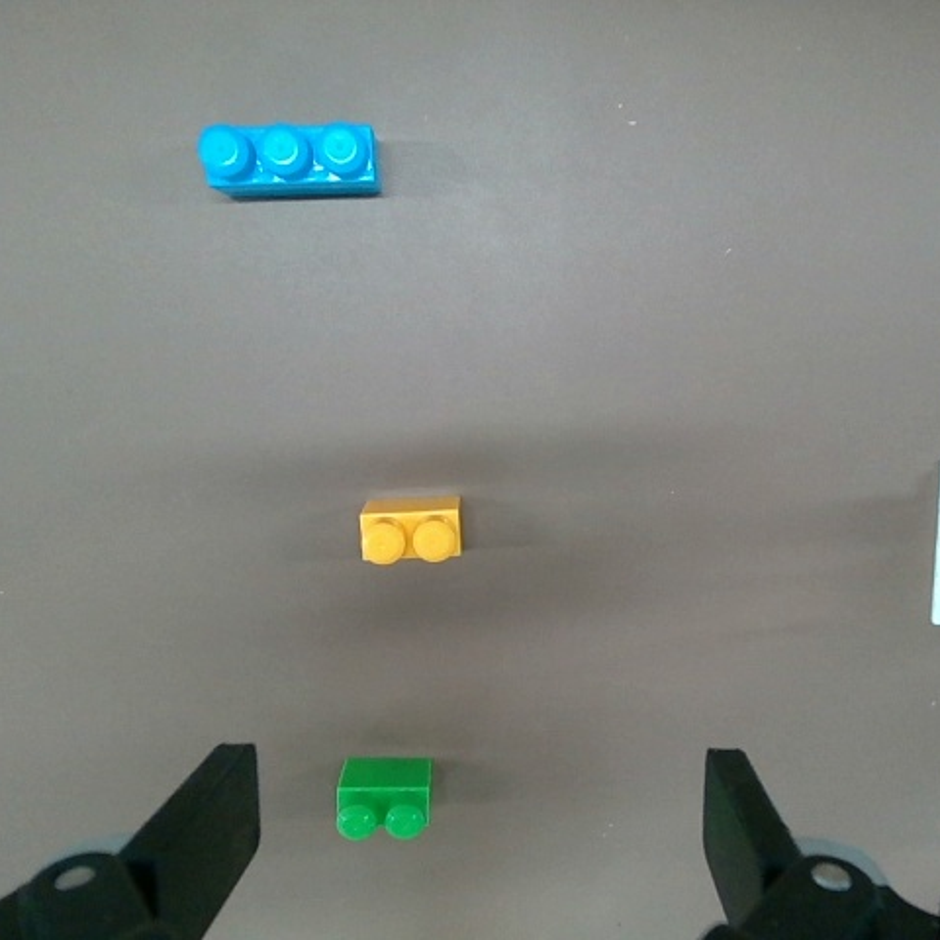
Prompt: Am I right that the green brick at pixel [384, 801] is wider than 10 cm? Reply YES or NO.
Response: NO

Prompt: Which of the blue brick at pixel [288, 159] and the green brick at pixel [384, 801] is the camera farther from? Tell me briefly.
Response: Probably the green brick.

Prompt: How far away from the viewer does the yellow block sit in cm? Answer in a sentence.
Response: The depth is 48 cm.

